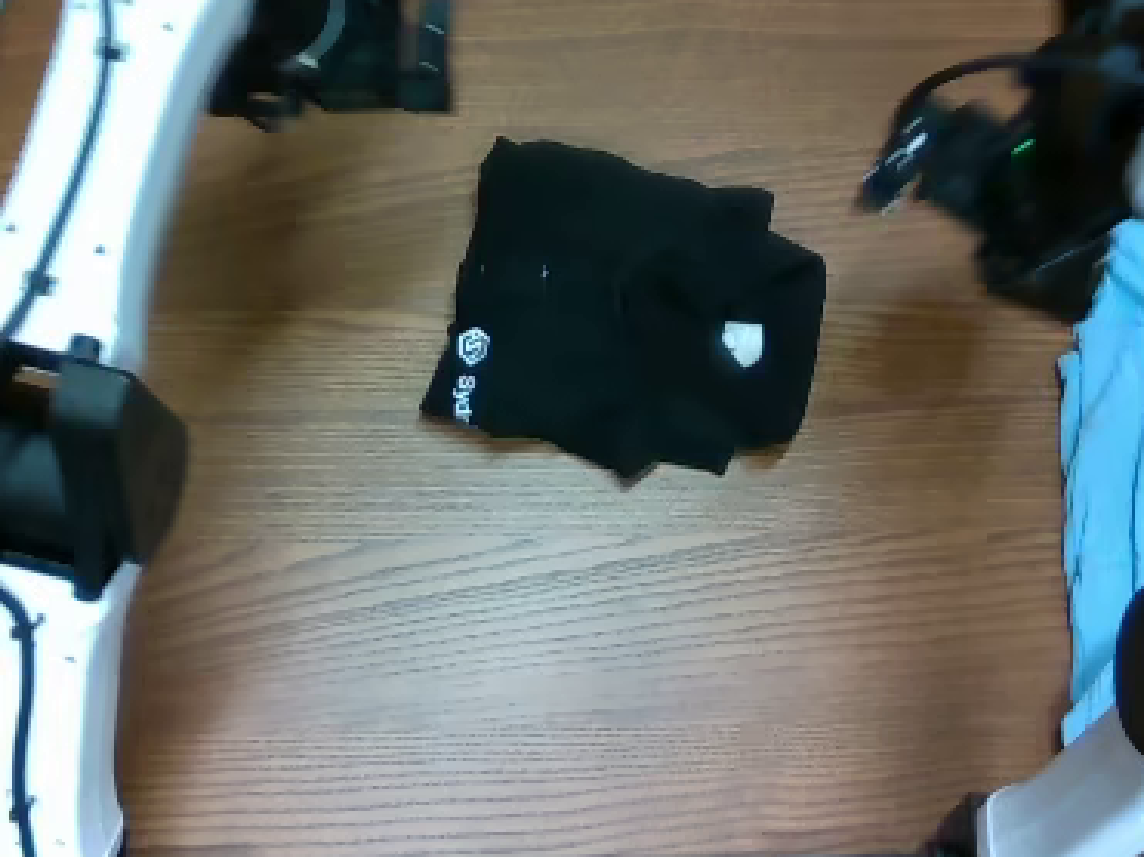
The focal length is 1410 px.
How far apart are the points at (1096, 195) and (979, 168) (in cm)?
8.7
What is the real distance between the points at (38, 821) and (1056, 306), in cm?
57.8
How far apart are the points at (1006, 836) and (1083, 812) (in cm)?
7.9
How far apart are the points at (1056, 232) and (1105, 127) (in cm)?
11.5
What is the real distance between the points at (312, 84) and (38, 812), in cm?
37.3
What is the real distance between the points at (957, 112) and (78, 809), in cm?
56.4
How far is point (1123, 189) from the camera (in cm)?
64.5
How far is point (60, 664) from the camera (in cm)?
59.6
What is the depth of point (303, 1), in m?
0.672
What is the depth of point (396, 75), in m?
0.717
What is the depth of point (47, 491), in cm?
55.3
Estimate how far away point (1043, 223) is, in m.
0.703
